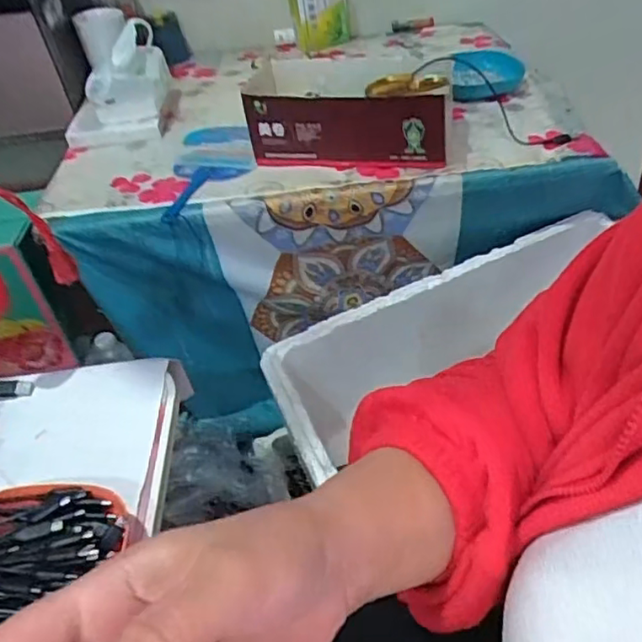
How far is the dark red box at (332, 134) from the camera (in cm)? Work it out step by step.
Endpoints: (247, 129), (447, 132)
Physical size ≈ 25.0 cm
Size in the image = √((447 − 247)² + (132 − 129)²) = 200 px
Focal length ≈ 610 px
Depth = focal length × physical size / size in the image = 610 × 25.0 / 200 = 76.2 cm
